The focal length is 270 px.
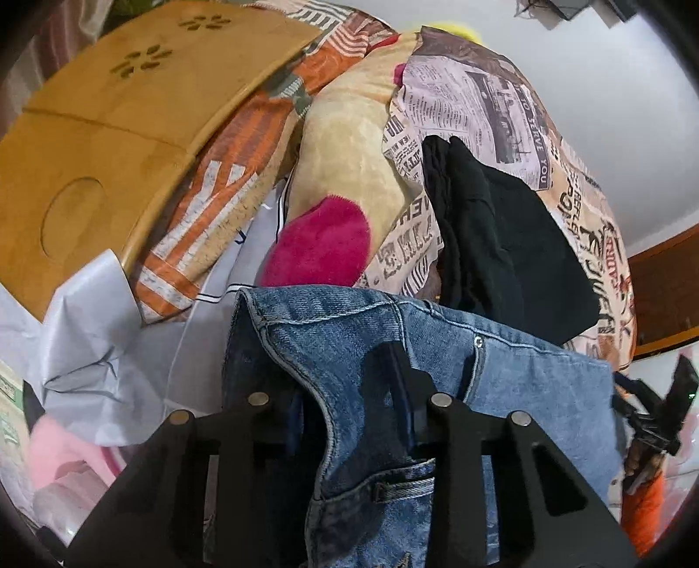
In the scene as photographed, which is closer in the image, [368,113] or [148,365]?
[148,365]

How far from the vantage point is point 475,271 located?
0.196 meters

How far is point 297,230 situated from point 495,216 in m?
0.202

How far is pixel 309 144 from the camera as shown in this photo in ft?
0.587

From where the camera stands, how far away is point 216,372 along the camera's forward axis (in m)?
0.142

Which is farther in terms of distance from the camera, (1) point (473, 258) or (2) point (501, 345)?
(1) point (473, 258)

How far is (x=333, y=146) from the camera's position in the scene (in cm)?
17.3

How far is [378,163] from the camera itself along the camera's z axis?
0.571 ft

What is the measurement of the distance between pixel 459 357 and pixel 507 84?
0.481 metres

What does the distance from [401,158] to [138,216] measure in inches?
8.79

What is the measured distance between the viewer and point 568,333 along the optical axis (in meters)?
0.220

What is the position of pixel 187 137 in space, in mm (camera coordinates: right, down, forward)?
(-129, -115, 161)

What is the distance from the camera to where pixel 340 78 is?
28.7 centimetres

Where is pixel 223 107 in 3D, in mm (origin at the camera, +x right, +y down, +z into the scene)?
(-112, -155, 182)

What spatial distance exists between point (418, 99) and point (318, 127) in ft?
0.488

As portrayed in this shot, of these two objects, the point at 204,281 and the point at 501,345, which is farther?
the point at 204,281

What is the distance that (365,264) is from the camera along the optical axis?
0.136 meters
